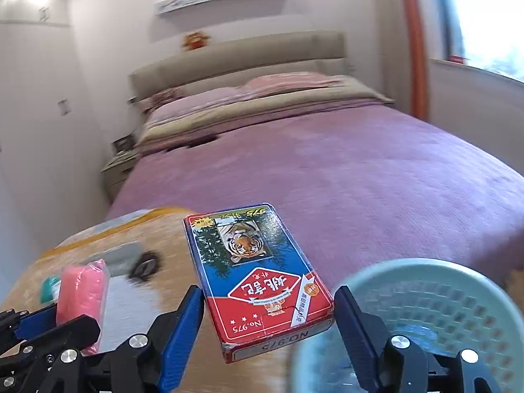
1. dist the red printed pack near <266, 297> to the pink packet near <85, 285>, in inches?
I get 4.8 in.
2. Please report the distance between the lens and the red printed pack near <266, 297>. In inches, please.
4.5 in, roughly.
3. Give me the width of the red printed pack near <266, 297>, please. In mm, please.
Probably around 54 mm.
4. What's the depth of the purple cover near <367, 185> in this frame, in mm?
It's 736 mm away.
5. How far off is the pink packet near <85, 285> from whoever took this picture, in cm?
About 13.2 cm from the camera.
